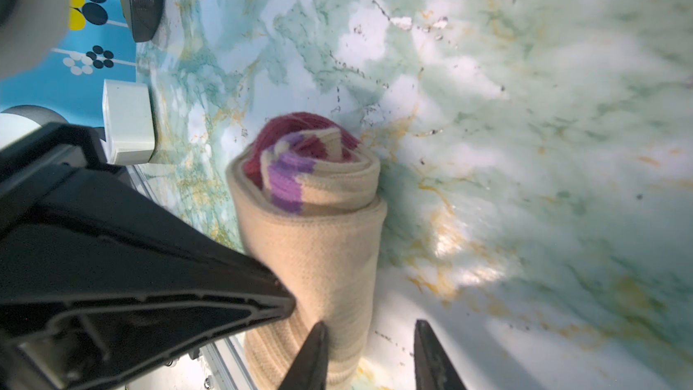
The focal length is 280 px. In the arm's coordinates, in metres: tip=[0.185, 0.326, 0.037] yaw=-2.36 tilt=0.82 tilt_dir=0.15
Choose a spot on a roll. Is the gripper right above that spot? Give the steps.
Roll: at (315, 238)
Spot straight below the gripper: (407, 306)
Error right in the picture ≈ -0.007 m
Error up in the picture ≈ 0.032 m
Picture right, in the arm's axes = (cos(yaw), sin(yaw)) = (cos(-2.36), sin(-2.36)) = (-0.710, -0.704)
Picture up, in the arm's axes = (-sin(yaw), cos(yaw)) = (0.704, -0.710)
Move = error right × picture right + error up × picture up = -0.007 × (-0.710, -0.704) + 0.032 × (0.704, -0.710) = (0.027, -0.018) m
Target = tip + move = (0.185, 0.326) + (0.027, -0.018) = (0.212, 0.308) m
Distance to move = √(0.027² + (-0.018)²) = 0.032 m
Lined up (within 0.02 m)? 0.032 ≥ 0.02, so no
